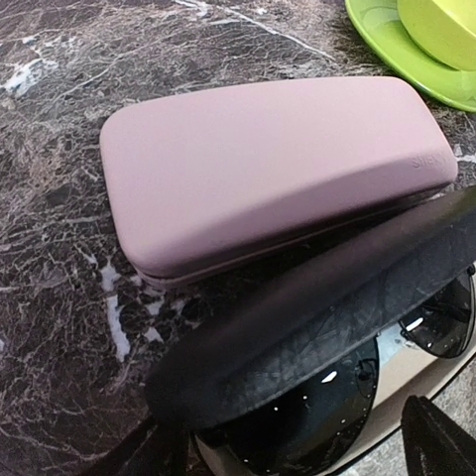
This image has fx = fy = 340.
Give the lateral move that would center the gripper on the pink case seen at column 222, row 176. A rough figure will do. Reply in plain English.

Best guess: 1in to the left.

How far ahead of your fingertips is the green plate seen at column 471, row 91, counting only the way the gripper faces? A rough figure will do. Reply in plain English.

8in.

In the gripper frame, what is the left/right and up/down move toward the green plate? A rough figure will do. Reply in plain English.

Translate 6in to the right and 4in up.

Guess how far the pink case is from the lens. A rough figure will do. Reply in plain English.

5in.

